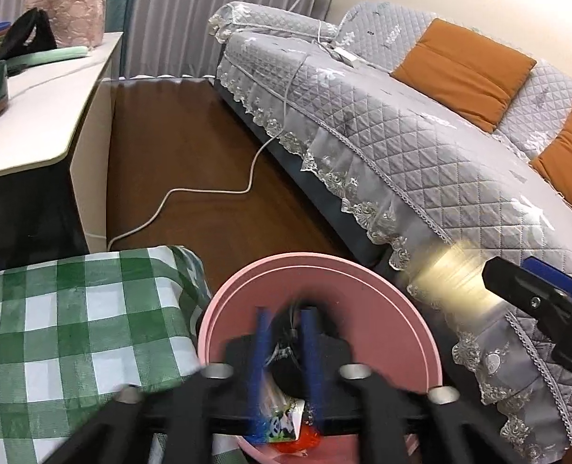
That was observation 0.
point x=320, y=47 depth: 1.231 metres
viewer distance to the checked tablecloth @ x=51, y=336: 0.150 metres
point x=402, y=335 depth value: 0.314 metres
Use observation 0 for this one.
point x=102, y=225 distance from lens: 0.371 metres
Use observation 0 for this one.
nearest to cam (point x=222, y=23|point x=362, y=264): point x=362, y=264
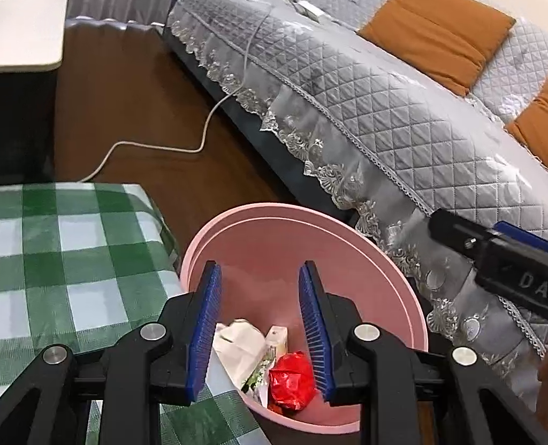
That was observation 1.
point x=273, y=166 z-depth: 0.839 metres
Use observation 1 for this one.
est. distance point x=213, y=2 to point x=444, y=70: 0.833 metres
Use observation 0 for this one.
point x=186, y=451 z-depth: 0.044 metres
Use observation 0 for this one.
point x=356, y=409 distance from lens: 0.061 metres
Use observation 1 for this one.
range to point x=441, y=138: 0.476 metres
